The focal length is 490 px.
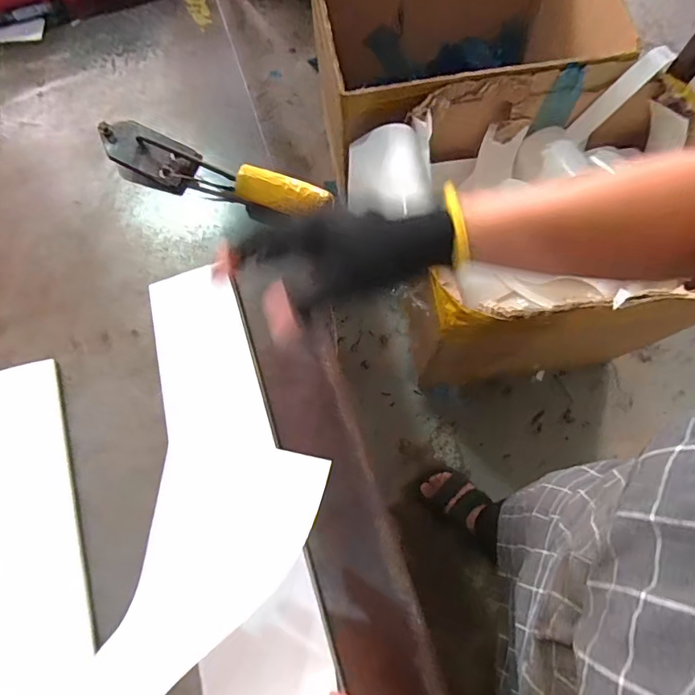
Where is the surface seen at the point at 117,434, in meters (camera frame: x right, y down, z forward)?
(-0.227, 0.086, 0.477)

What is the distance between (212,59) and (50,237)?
0.279 meters

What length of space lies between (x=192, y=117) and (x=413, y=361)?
2.733ft

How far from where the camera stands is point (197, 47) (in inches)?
23.00

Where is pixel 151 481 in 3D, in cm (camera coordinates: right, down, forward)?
(-19.0, 13.0, 47.1)

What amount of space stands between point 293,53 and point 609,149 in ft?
3.382

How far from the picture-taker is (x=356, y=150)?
90.0cm

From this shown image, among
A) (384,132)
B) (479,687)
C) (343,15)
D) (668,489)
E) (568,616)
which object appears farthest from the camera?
(343,15)

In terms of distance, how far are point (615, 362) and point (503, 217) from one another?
110.9 centimetres

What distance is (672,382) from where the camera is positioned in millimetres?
1230

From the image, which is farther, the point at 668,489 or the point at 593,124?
the point at 593,124

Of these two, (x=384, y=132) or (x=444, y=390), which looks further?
(x=444, y=390)

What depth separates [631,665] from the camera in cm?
22.0

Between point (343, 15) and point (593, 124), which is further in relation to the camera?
point (343, 15)

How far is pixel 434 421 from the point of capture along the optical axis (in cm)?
123.5

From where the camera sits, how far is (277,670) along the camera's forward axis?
1.388 ft

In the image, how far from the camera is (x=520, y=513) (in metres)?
0.628

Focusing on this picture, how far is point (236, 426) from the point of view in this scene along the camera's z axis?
47.9 cm

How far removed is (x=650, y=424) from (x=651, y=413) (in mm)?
29

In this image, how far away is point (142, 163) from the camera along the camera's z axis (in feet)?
1.754

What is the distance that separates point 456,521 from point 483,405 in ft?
0.958

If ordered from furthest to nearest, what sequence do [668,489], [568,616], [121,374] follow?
1. [121,374]
2. [568,616]
3. [668,489]

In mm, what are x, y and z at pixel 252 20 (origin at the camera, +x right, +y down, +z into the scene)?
(-299, -1033, 1533)
